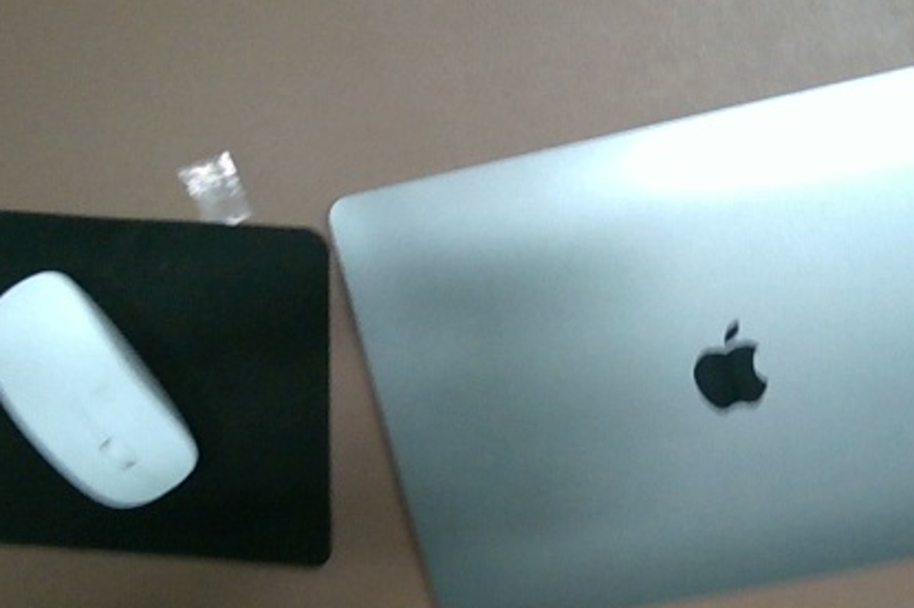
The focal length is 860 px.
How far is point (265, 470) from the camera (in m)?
0.397
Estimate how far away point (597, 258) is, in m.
0.362
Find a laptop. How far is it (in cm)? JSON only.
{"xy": [756, 342], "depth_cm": 36.7}
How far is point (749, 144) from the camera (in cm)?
35.0
